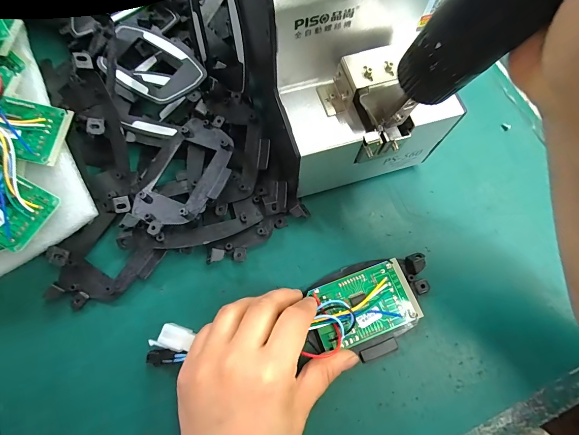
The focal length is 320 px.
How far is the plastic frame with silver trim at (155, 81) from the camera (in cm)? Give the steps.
Opposite edges: (115, 36), (207, 75)
Actual size ≈ 9.3 cm
Size in pixels = √((207 - 115)² + (75 - 36)²) = 100 px
Distance = focal length · actual size / size in pixels = 320 · 9.3 / 100 = 29.8 cm
